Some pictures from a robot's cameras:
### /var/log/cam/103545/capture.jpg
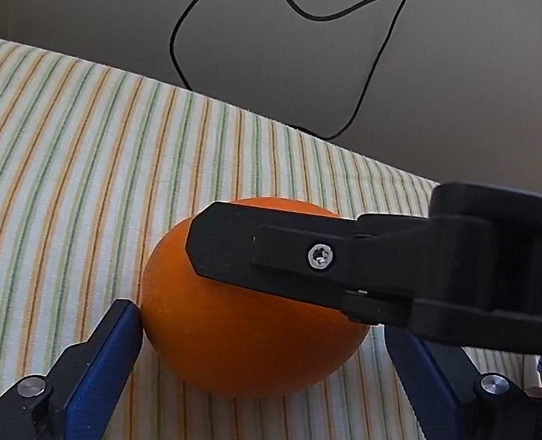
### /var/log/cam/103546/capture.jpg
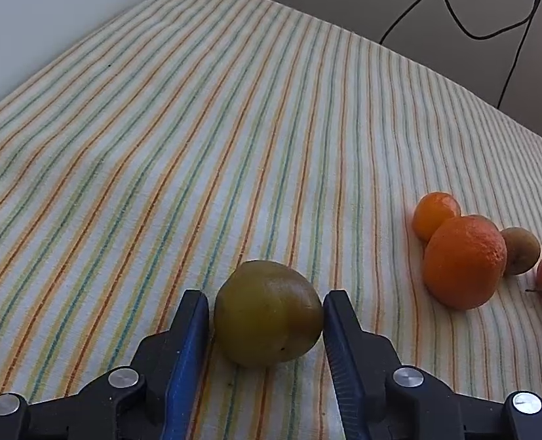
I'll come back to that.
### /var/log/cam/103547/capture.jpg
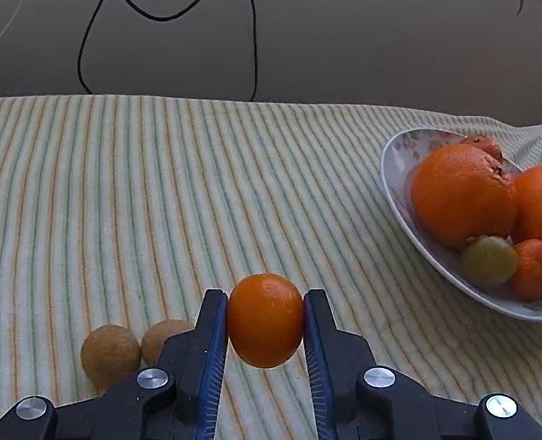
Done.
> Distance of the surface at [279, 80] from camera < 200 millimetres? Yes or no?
No
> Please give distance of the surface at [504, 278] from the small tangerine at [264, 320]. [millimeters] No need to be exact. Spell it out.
One hundred sixty-two millimetres
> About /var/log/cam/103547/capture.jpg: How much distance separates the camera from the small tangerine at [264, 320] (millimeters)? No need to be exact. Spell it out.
One hundred eight millimetres
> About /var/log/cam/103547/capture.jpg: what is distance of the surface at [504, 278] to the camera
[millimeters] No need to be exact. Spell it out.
One hundred ninety-nine millimetres
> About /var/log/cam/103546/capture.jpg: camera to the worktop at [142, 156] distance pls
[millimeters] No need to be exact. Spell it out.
One hundred fifty-nine millimetres
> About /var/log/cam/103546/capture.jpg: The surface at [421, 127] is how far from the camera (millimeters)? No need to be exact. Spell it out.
Two hundred fifty-four millimetres
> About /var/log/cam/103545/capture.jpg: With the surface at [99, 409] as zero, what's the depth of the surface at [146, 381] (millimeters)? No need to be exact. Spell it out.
Forty-two millimetres
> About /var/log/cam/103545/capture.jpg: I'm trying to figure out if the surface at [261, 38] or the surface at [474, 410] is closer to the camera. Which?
The surface at [474, 410]
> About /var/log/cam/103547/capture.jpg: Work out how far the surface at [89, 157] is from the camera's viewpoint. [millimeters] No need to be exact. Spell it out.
Two hundred thirty-three millimetres
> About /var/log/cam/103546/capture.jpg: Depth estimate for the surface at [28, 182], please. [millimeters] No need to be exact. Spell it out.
One hundred thirty-three millimetres
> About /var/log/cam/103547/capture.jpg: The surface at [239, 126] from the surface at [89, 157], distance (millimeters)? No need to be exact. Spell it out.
One hundred thirteen millimetres
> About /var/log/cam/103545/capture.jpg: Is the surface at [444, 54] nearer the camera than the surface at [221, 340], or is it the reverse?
The surface at [221, 340]
